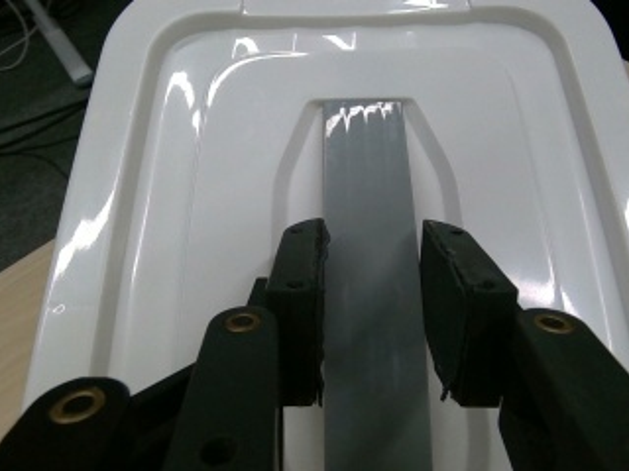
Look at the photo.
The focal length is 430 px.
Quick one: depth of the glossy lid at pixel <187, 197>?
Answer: It's about 5.0 in away.
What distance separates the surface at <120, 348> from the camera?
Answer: 4.0 in or so.
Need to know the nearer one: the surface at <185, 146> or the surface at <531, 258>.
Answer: The closer one is the surface at <531, 258>.
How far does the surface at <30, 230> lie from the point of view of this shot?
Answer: The depth is 48.1 in.
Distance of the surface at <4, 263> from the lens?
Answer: Estimated at 46.1 in.
